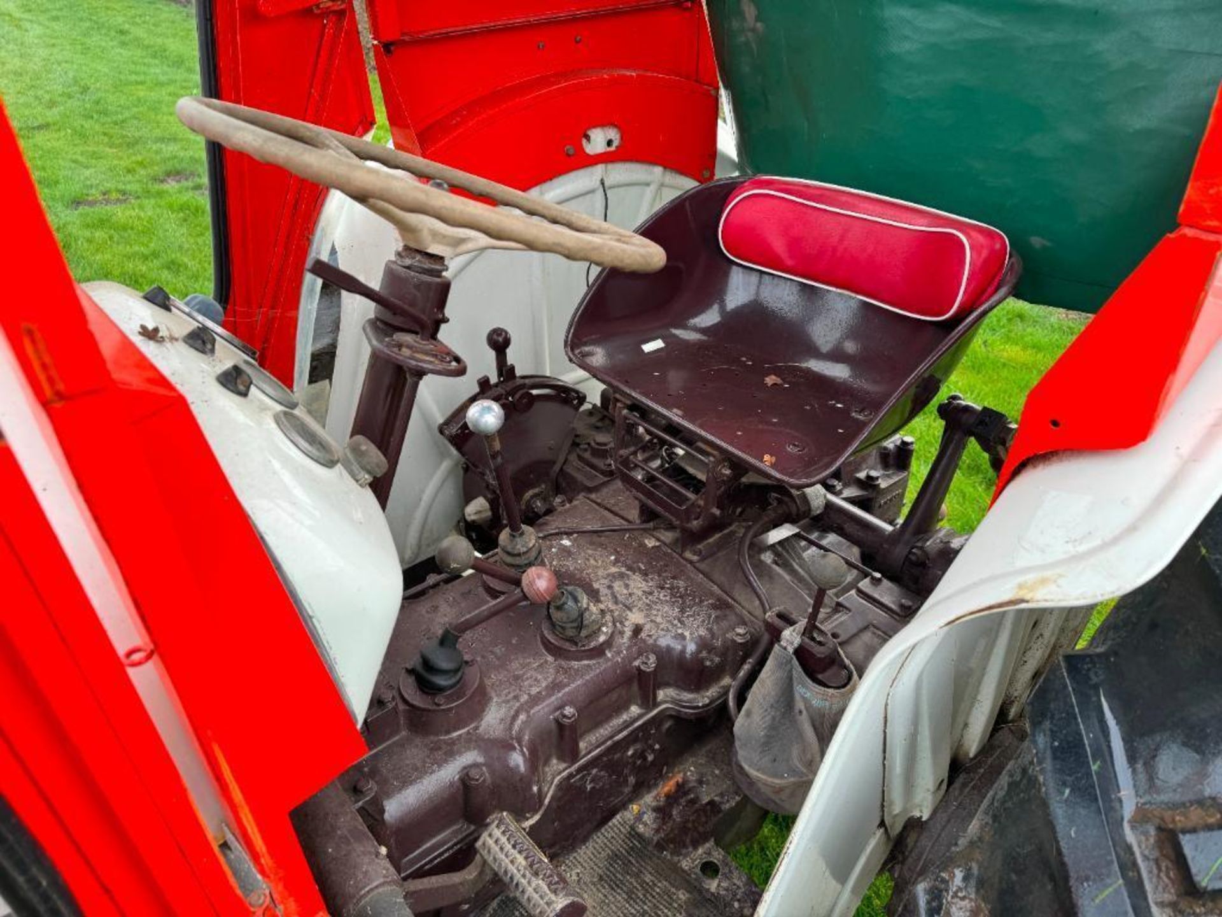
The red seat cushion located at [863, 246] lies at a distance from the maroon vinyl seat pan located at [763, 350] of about 0.7 ft.
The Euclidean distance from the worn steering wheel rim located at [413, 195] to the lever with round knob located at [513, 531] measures 1.5 ft.
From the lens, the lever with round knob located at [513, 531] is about 4.6 ft away.
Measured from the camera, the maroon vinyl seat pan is 5.5 ft away.
